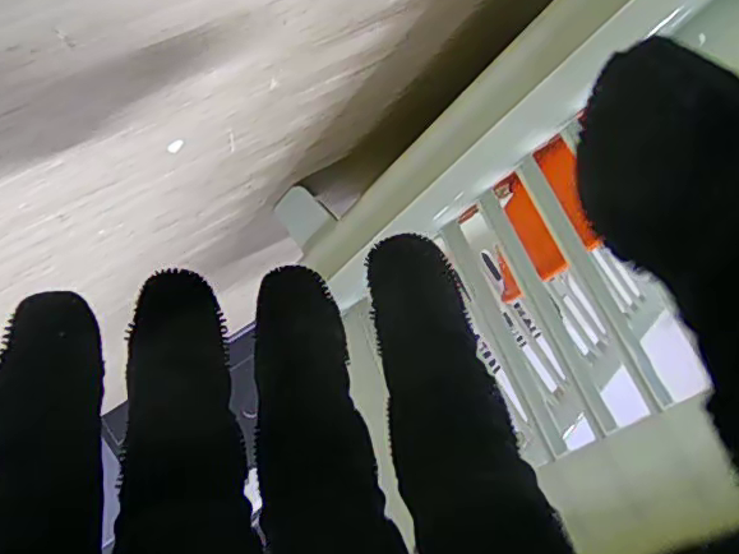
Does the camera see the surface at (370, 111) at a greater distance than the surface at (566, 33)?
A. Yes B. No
A. Yes

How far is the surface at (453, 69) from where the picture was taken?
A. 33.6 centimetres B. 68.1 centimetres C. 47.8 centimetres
A. 33.6 centimetres

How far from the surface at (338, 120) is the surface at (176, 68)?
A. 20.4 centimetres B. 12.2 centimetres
B. 12.2 centimetres

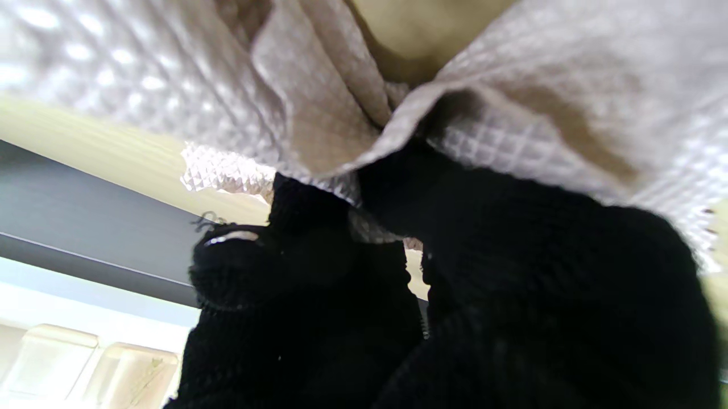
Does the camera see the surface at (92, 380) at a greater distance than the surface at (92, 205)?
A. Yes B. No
B. No

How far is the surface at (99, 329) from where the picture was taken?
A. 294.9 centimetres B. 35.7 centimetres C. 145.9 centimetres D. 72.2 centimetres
B. 35.7 centimetres

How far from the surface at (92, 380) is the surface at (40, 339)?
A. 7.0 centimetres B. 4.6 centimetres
A. 7.0 centimetres

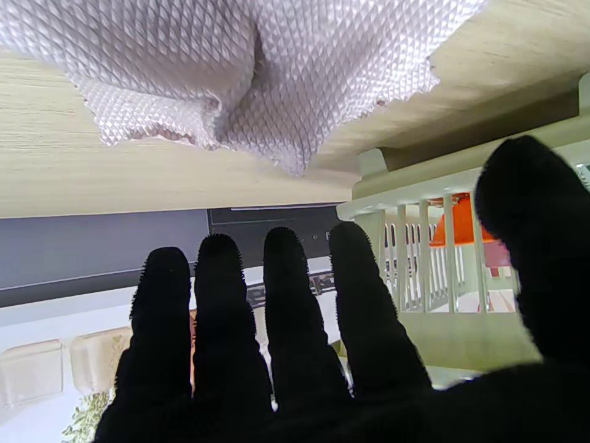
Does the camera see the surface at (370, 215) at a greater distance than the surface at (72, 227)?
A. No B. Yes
A. No

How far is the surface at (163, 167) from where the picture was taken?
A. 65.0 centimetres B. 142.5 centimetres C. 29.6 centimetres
C. 29.6 centimetres

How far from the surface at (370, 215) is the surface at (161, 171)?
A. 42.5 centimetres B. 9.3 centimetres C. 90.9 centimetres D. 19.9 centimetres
D. 19.9 centimetres

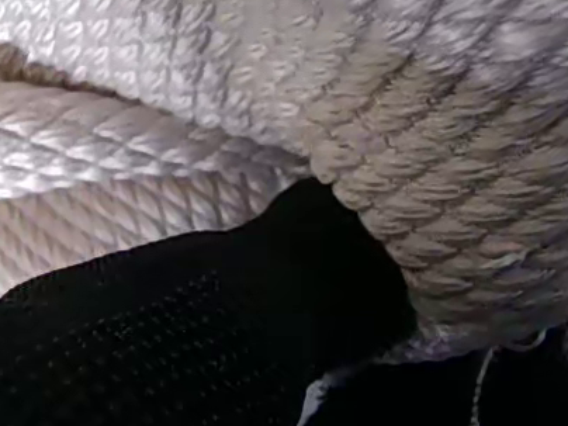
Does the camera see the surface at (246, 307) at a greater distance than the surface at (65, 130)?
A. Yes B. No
B. No

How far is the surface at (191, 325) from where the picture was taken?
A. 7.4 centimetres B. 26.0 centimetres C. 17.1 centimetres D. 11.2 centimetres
A. 7.4 centimetres

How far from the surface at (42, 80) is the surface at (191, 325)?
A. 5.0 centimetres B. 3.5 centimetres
A. 5.0 centimetres

